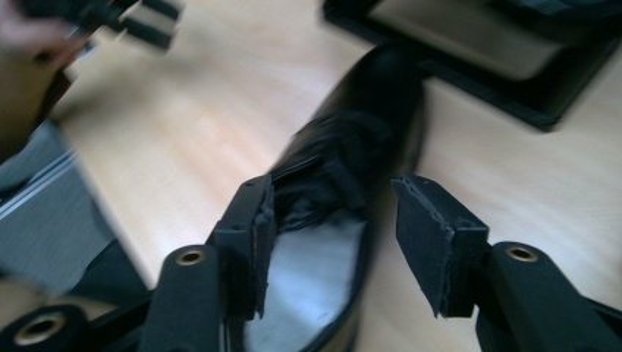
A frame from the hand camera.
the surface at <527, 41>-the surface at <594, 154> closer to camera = The surface at <594, 154>
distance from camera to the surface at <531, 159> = 9.9 inches
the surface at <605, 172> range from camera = 9.3 inches
